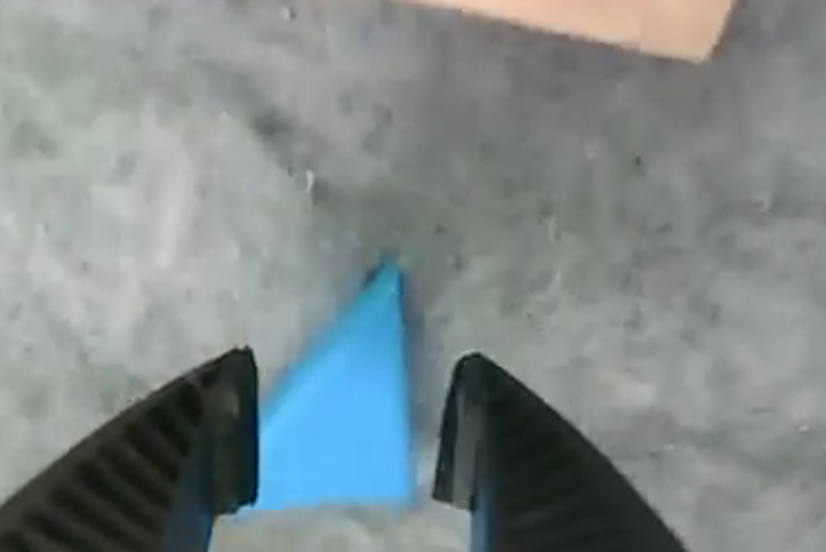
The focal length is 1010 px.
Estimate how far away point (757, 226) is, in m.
0.14
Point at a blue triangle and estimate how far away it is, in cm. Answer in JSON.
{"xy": [335, 434], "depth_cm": 14.7}
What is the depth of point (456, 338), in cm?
14.7
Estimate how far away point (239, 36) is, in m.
0.13
